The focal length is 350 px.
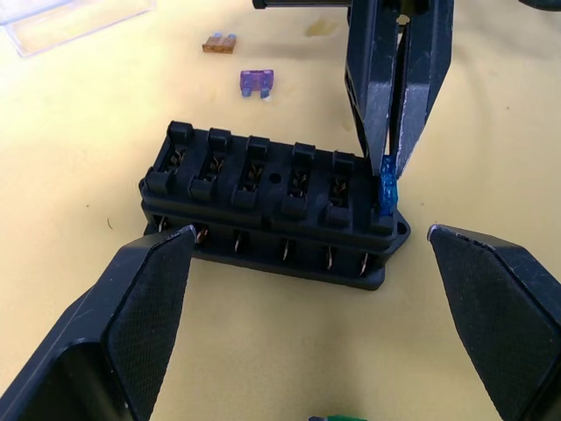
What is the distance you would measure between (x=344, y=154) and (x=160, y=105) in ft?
0.382

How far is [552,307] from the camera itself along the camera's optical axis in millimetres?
60

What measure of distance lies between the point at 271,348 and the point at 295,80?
14.7 cm

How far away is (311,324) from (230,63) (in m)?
0.161

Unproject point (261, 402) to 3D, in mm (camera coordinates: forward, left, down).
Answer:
(115, 6, 66)

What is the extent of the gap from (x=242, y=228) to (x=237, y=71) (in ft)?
0.393

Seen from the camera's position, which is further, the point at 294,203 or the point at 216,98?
the point at 216,98

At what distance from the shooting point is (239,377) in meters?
0.118

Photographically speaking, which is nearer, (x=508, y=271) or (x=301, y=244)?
(x=508, y=271)

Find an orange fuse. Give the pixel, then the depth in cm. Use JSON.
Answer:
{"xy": [219, 41], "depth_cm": 21.6}

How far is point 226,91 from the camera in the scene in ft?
0.649

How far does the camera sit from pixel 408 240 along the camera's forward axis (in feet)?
0.483

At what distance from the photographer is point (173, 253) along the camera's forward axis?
3.33 inches

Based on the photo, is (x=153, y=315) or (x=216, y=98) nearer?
(x=153, y=315)

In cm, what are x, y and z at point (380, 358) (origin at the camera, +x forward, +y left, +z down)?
(12.1, -3.6, 5.4)

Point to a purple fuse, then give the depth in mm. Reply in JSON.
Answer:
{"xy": [256, 82], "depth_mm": 193}

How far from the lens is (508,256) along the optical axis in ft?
0.236

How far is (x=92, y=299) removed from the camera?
2.40 inches

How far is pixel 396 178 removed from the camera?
0.397 feet
